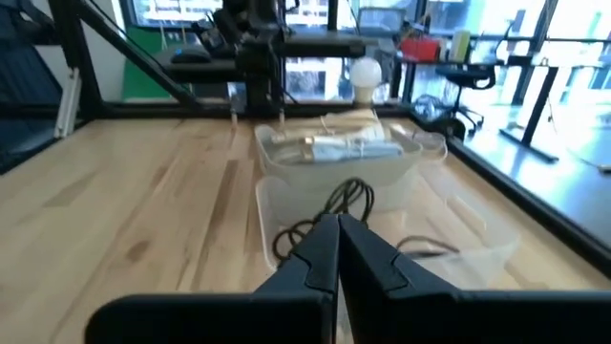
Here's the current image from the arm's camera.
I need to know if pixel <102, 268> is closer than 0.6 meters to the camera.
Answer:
yes
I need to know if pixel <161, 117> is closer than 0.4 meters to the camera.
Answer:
no
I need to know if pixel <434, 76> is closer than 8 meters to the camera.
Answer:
yes
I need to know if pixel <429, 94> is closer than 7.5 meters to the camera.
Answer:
yes
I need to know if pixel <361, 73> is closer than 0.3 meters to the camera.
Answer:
no
